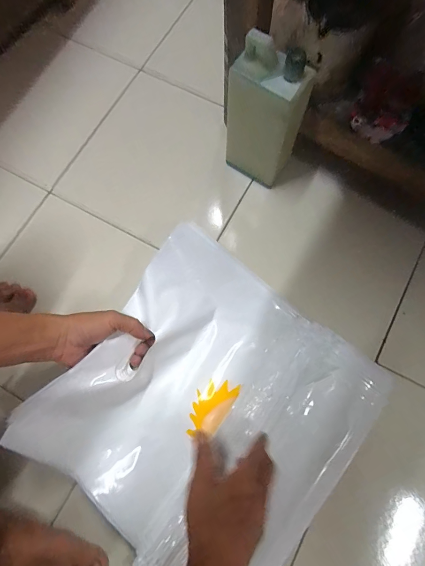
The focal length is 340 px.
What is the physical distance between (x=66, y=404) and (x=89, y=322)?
0.340ft

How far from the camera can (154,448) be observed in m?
0.468

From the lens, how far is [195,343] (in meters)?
0.492

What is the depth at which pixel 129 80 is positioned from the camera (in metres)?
0.645

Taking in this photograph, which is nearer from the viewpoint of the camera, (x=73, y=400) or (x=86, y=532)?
(x=73, y=400)

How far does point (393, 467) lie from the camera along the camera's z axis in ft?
1.899

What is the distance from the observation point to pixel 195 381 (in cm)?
49.0

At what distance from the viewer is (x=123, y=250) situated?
0.577 meters

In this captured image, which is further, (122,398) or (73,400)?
(122,398)

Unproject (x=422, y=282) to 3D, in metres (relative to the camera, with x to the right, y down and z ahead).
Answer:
(0.344, 0.000, 0.556)

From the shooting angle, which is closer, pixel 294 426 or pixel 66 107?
pixel 294 426

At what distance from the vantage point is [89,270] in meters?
0.569

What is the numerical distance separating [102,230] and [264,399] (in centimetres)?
37.8

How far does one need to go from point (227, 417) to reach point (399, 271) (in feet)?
1.142

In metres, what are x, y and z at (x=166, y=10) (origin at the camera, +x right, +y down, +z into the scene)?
(-0.092, -0.546, 0.678)

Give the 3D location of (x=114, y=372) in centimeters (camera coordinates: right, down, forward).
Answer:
(-12.3, 11.2, 42.6)

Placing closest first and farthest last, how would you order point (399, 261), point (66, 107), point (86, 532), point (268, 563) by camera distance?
point (268, 563)
point (86, 532)
point (399, 261)
point (66, 107)

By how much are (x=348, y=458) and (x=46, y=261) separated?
54.0 cm

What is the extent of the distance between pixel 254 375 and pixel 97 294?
0.932 feet

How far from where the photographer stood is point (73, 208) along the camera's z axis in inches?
22.81

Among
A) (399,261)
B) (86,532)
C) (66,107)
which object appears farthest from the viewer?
(66,107)

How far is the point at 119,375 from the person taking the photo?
1.411 feet

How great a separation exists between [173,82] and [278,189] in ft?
0.992
